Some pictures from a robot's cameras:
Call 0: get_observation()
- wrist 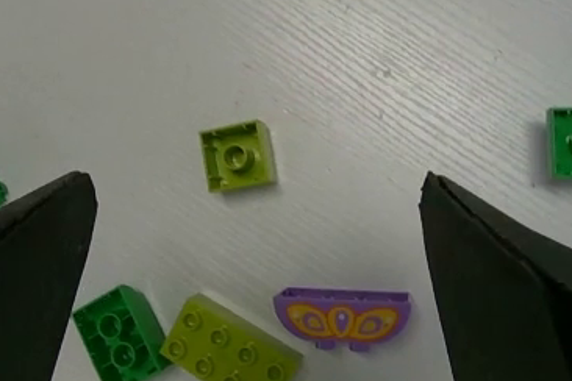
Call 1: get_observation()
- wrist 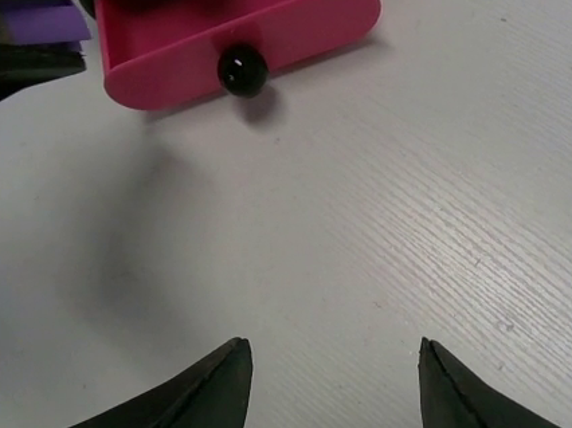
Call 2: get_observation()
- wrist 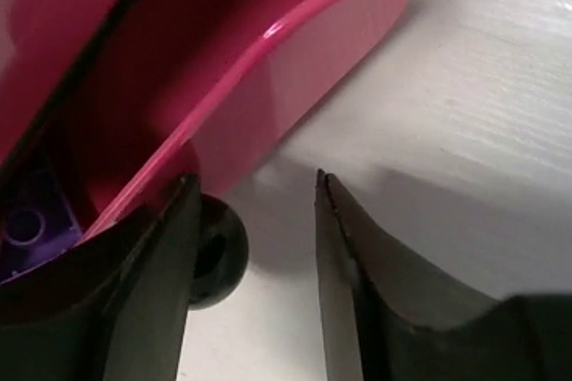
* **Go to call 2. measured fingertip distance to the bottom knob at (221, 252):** 0.7 in
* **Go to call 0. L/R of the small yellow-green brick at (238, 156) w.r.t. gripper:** left
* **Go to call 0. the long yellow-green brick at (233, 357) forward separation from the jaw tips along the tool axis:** 0.7 in
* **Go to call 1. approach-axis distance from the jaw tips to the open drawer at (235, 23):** 8.8 in
